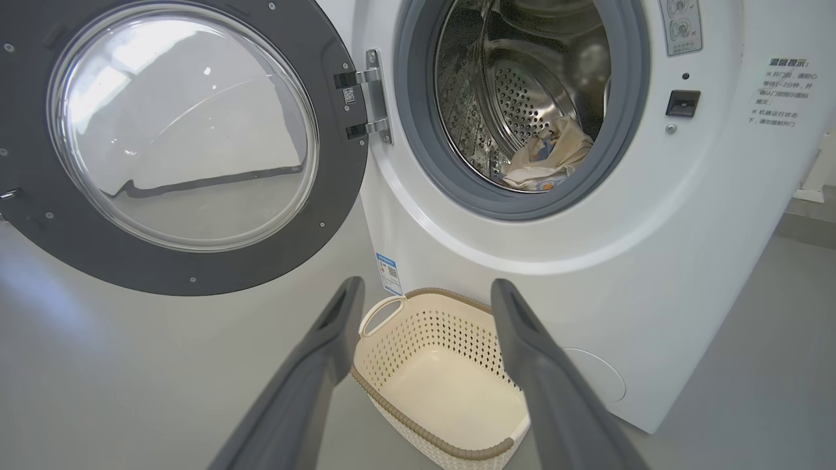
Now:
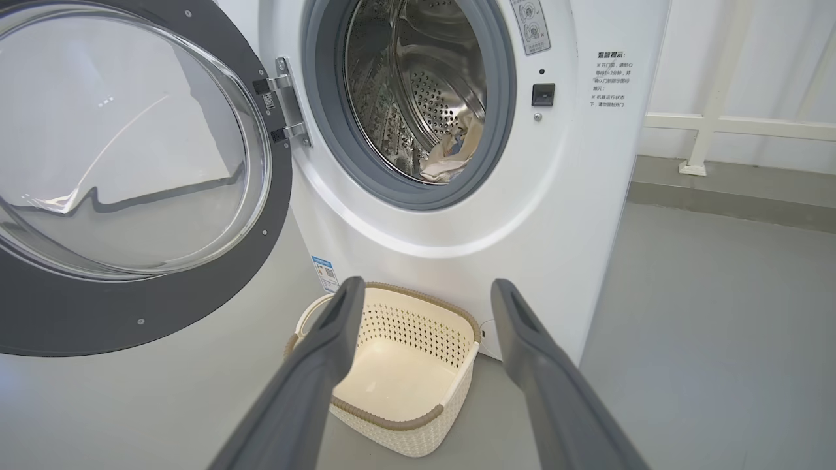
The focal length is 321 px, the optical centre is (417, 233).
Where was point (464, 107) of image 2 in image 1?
[551, 107]
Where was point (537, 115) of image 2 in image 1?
[670, 127]
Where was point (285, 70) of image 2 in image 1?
[374, 63]
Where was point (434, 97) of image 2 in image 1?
[518, 96]
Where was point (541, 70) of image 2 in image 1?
[684, 75]
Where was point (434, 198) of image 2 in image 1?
[521, 207]
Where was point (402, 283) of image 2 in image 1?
[471, 293]
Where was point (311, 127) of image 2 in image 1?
[394, 123]
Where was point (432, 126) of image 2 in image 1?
[513, 127]
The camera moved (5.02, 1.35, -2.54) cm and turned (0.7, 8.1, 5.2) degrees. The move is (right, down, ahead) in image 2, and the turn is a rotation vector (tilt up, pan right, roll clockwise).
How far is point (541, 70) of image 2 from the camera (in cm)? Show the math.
In image 1: (684, 75)
Lens distortion: too large to triangulate
Estimated depth ≈ 31.2 cm
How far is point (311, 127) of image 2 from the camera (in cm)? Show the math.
In image 1: (394, 123)
Lens distortion: small
Without the rotation = (394, 123) rotated by (-0.7, -8.1, -5.2) degrees = (338, 130)
Shift in x = 338 − 311 = 27 px
Pixels from centre = 338 − 417 = -79 px
Depth = (focal length × move right − pixels from centre × move ahead) ÷ shift = (321 × 5.02 − (-79) × (-2.54)) ÷ 27 = (1611.42 − 200.66) ÷ 27 = 1410.76 ÷ 27 = 52.3 cm
